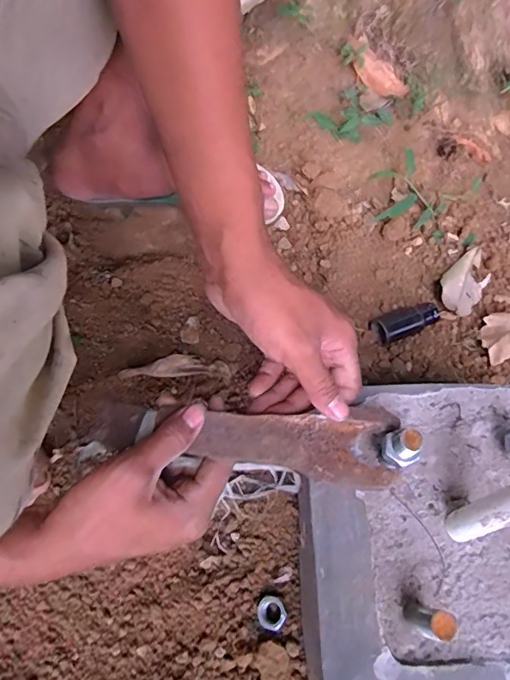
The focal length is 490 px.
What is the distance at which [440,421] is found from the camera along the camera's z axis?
1.234 ft

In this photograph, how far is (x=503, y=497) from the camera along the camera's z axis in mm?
279

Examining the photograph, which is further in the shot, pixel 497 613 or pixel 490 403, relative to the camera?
pixel 490 403

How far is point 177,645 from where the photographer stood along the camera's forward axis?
1.330 ft

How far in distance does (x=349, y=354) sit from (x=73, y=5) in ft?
1.086

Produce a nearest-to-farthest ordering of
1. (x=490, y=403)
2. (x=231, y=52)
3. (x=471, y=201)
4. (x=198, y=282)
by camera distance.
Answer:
(x=231, y=52)
(x=490, y=403)
(x=198, y=282)
(x=471, y=201)

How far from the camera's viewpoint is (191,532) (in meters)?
0.321

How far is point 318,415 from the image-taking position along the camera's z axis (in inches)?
13.70

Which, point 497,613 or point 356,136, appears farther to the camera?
point 356,136

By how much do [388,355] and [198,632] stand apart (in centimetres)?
32.2

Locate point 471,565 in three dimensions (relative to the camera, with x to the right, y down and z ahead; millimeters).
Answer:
(146, 152, 333)

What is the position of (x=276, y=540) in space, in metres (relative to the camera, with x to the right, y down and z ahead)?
(0.019, 0.173, 0.427)

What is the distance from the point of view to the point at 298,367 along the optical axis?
0.323 meters

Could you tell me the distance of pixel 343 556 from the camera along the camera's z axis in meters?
0.331

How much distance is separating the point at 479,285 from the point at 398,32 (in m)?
0.403

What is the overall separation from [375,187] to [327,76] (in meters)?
0.195

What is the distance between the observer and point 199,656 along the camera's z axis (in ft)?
1.300

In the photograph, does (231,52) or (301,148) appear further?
(301,148)

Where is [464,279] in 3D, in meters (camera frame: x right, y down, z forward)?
(0.248, -0.072, 0.585)

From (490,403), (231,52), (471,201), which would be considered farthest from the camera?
(471,201)

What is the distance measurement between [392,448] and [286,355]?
0.318 feet

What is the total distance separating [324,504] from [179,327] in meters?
0.265

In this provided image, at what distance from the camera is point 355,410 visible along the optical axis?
348mm
